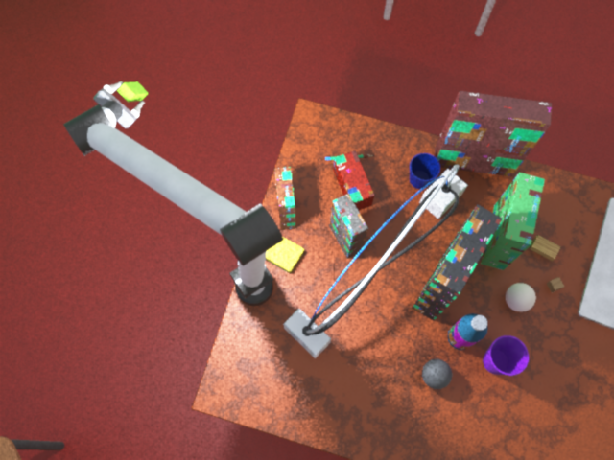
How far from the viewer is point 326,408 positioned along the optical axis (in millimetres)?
1512

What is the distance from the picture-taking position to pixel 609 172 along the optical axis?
2.56 metres

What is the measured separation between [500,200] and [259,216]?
0.80 meters

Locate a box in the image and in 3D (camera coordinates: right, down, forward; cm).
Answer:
(514, 221), at (44.3, -1.7, 143.3)

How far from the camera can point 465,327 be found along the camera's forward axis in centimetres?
142.3

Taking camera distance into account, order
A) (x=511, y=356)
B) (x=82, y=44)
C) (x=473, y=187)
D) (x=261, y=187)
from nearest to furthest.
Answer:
(x=511, y=356) → (x=473, y=187) → (x=261, y=187) → (x=82, y=44)

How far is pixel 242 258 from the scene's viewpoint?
1.01 meters

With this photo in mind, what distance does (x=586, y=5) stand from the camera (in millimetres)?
2798

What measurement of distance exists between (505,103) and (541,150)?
49.10 inches

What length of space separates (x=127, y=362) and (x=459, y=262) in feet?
4.65

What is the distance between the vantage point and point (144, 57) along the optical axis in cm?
271.0

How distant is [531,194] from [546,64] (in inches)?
57.74

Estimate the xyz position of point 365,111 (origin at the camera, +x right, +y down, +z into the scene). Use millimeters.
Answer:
(228, -465, 2637)

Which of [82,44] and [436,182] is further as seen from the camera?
[82,44]

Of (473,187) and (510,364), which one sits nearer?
(510,364)

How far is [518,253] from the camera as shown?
4.865ft

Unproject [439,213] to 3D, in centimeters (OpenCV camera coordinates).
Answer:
(32.1, -4.1, 162.2)

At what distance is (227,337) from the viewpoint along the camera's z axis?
1.56 metres
